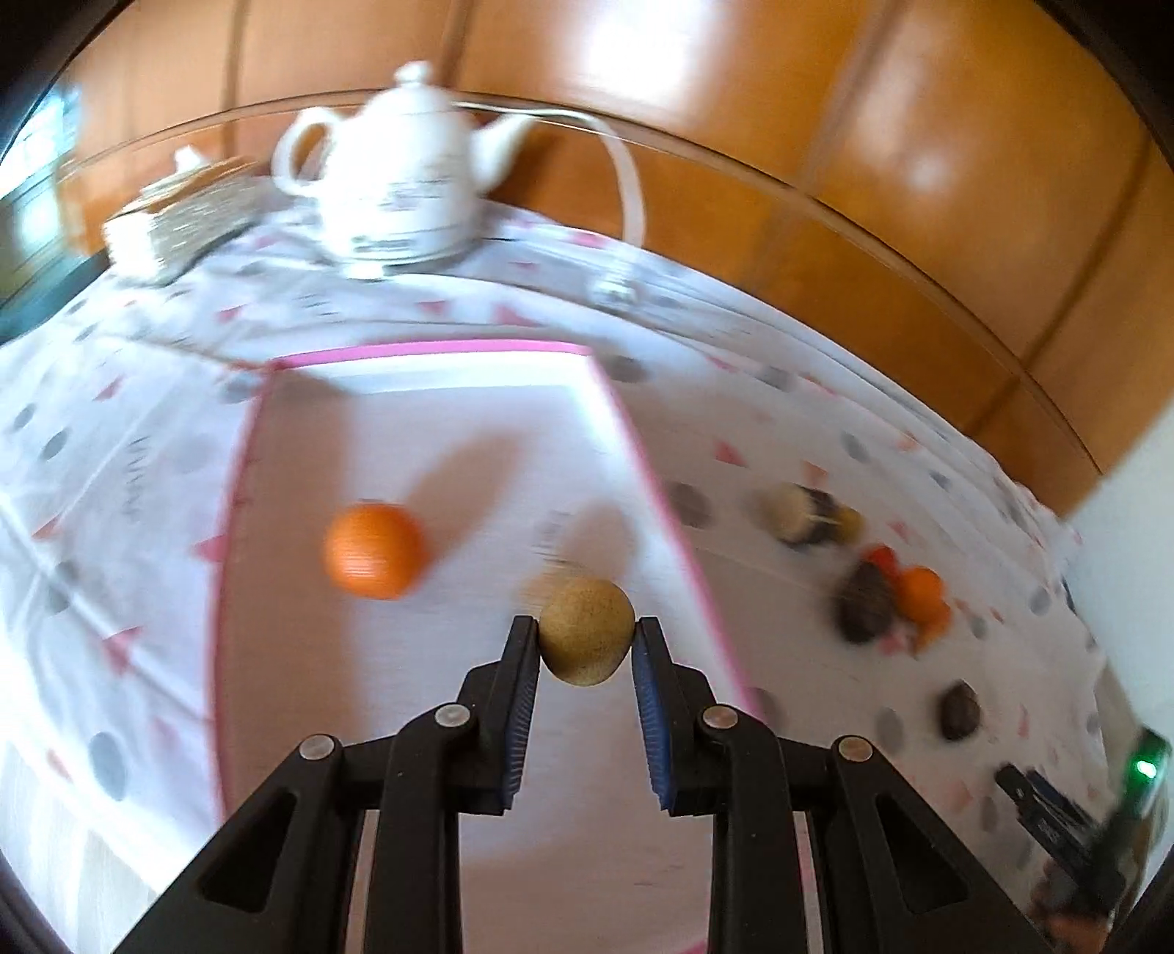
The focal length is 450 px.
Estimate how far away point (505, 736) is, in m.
0.070
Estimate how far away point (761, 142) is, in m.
0.300
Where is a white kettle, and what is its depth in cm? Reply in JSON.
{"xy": [401, 187], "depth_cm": 26.5}
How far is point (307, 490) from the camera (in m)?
0.187
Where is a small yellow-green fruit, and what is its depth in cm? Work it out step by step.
Pixel: (588, 621)
Opposite edges: (554, 674), (618, 587)
Apparent size = √((618 − 554)² + (674 − 587)²) = 108 px
Actual size ≈ 2.9 cm
Distance from the camera = focal length × actual size / apparent size = 450 × 2.9 / 108 = 12.1 cm
